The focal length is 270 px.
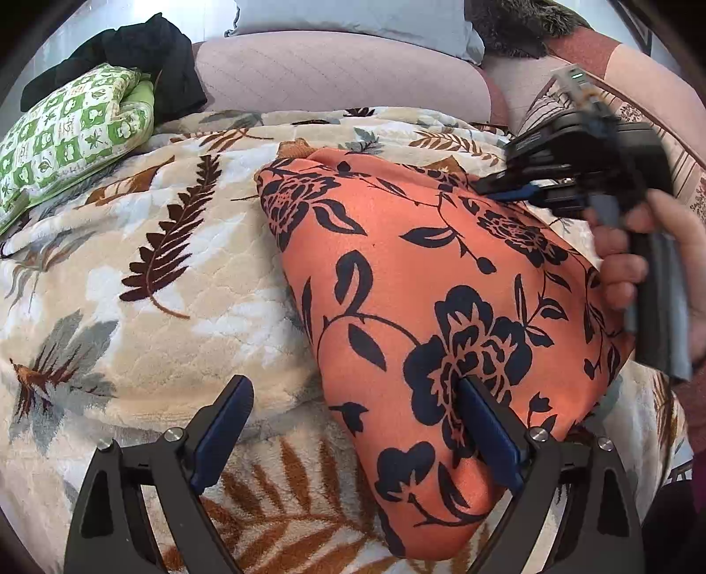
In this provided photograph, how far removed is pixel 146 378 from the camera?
4.80 inches

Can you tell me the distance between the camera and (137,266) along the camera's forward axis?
168mm

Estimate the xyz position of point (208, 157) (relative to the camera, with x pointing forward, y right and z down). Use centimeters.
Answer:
(25.0, -16.7, -17.1)

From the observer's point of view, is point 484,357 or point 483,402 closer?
point 483,402

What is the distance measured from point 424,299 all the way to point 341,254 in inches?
1.56

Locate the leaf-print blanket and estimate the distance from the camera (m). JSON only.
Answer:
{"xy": [145, 309], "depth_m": 0.148}

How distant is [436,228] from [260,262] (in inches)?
4.81

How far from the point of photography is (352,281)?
0.353 ft

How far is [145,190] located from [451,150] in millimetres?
455

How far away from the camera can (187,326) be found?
0.482 feet

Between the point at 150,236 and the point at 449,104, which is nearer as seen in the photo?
the point at 150,236

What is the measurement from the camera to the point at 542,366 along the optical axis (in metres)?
0.108

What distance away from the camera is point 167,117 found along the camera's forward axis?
0.941 feet

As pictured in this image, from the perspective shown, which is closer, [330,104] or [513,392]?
[513,392]

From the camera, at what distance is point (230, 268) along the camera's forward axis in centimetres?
17.9

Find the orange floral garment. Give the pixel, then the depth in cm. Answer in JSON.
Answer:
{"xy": [423, 282], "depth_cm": 11.1}

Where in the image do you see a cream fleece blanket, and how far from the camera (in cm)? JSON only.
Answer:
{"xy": [145, 282], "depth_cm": 16.1}

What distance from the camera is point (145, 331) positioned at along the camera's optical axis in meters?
0.139

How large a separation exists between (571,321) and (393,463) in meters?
0.133

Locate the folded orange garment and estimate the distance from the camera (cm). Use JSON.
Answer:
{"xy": [441, 309], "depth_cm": 10.7}

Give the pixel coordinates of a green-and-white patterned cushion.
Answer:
(66, 145)

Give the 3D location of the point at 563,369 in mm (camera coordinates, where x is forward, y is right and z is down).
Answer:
(107, 111, 34)
